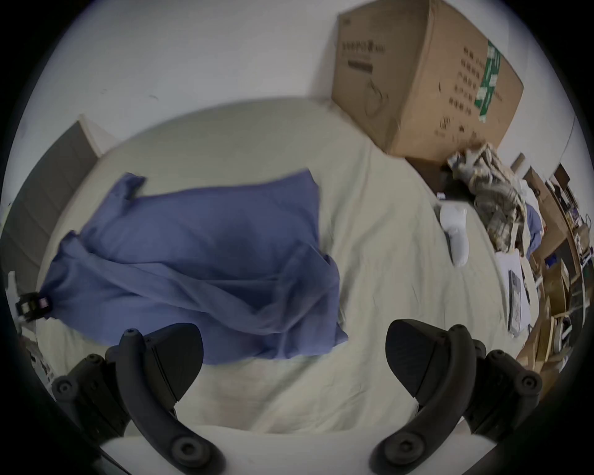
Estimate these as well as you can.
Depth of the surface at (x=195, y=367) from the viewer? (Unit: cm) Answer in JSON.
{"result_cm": 7.4}
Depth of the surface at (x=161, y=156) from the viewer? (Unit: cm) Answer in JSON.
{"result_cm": 37.2}
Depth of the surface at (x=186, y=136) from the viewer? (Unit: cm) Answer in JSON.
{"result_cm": 42.9}
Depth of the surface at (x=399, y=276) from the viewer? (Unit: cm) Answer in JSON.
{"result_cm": 21.4}
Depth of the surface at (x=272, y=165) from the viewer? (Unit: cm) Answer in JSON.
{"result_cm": 32.7}
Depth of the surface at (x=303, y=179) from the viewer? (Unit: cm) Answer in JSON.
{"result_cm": 29.2}
